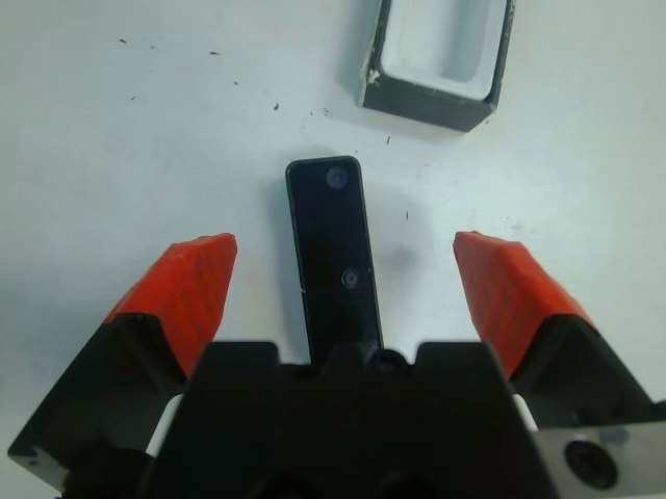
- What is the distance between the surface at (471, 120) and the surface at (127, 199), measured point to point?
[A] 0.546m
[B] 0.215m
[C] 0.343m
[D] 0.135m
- [D]
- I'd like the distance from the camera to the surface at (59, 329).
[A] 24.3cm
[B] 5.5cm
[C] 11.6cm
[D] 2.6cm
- [C]
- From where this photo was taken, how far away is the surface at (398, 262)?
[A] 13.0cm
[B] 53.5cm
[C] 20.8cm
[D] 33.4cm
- [A]
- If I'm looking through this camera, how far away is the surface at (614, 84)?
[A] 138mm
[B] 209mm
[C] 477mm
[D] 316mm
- [A]
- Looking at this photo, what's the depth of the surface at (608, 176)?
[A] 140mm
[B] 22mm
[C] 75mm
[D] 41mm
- [A]
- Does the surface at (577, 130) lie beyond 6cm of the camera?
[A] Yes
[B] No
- [A]
